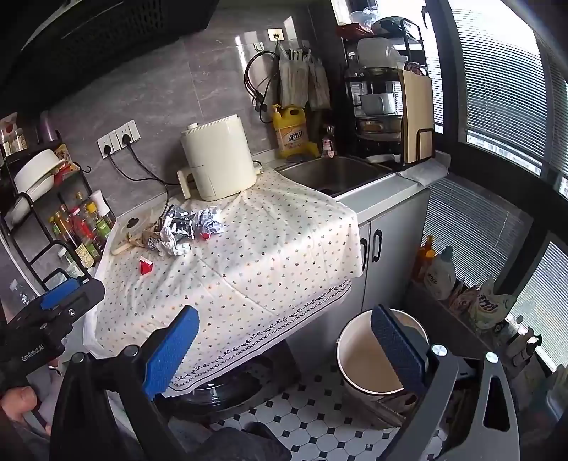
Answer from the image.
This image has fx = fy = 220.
What's the straight distance from the point at column 315, row 69 over to the point at column 318, row 378, in centimeters? Answer in a sentence.
=> From the point at column 315, row 69 to the point at column 318, row 378 it is 148.6 centimetres.
How far off is the point at column 167, row 125 from whoever took this picture, in centimeters? Answer in a sentence.
=> As far as I can tell, the point at column 167, row 125 is 65.9 centimetres from the camera.
From the point at column 226, row 133, how far is the point at column 167, row 125, in centimeters? Answer in a sentence.
=> A straight line from the point at column 226, row 133 to the point at column 167, row 125 would be 31.5 centimetres long.
Taking depth into account, what's the distance between the point at column 442, row 261 and the point at column 128, row 216, in centimeters? Answer in a sentence.
=> A string stretched from the point at column 442, row 261 to the point at column 128, row 216 would measure 131.7 centimetres.
What's the range from the camera to the point at column 315, row 69, in centimeters? Answer in a sentence.
=> From the viewpoint of this photo, the point at column 315, row 69 is 69.7 centimetres away.
